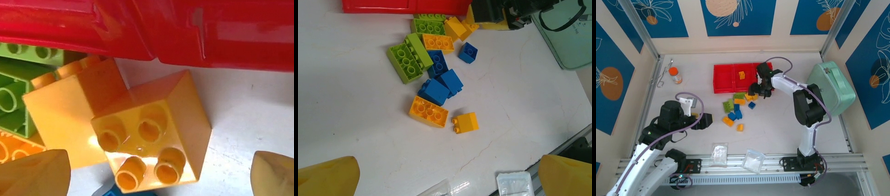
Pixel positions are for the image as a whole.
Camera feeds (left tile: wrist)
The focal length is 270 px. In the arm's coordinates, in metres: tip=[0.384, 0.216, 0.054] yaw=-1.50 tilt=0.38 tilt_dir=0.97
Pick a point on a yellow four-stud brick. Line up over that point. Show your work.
Yellow four-stud brick: pixel (151, 139)
Where the gripper would land: (160, 163)
Offset right in the image ≈ -0.002 m
Offset up in the image ≈ 0.009 m
Image right, in the arm's axes = (cos(yaw), sin(yaw)) = (cos(-1.50), sin(-1.50)) = (0.071, -0.997)
Image up, in the arm's axes = (-sin(yaw), cos(yaw)) = (0.997, 0.071)
Move = offset right * image right + offset up * image up = -0.002 * (0.071, -0.997) + 0.009 * (0.997, 0.071) = (0.009, 0.003) m
Goal = tip + move = (0.384, 0.216) + (0.009, 0.003) = (0.393, 0.219) m
Distance to move = sqrt(0.009^2 + 0.003^2) = 0.009 m
Lined up already (within 0.02 m)? 0.009 < 0.02, so yes
